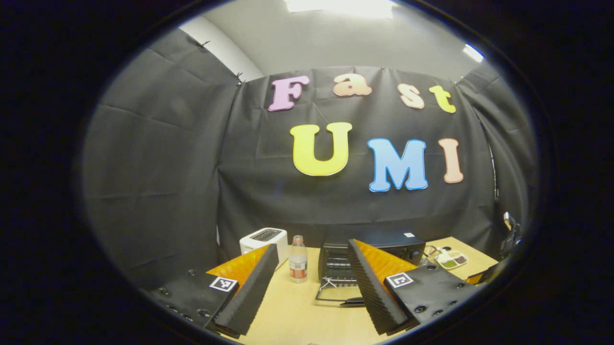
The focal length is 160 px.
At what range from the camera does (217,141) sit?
2.930 feet

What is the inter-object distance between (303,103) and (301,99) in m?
0.05

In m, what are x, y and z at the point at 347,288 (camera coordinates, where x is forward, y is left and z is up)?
(0.403, -0.149, -0.473)

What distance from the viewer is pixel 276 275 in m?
0.51

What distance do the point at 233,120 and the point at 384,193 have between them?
1.17 meters

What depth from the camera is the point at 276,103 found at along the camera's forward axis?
3.292 ft

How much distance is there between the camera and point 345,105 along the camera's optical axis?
0.86 m

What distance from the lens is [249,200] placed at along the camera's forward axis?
0.90m

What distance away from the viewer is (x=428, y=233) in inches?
25.06

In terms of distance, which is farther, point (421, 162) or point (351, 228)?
point (421, 162)

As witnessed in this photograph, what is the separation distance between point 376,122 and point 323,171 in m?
0.47

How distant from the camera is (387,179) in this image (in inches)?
29.47

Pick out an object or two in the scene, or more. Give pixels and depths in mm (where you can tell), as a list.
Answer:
- white toaster (263, 240): 543 mm
- water bottle (298, 259)
- oven door (338, 293)
- electric oven (339, 260): 526 mm
- worktop (297, 311)

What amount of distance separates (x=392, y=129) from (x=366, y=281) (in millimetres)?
932

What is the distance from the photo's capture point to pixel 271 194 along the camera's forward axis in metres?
0.88

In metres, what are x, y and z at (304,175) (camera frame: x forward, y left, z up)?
(0.848, 0.013, 0.001)

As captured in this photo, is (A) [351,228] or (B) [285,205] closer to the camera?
(A) [351,228]

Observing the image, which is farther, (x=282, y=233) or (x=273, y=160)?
(x=273, y=160)
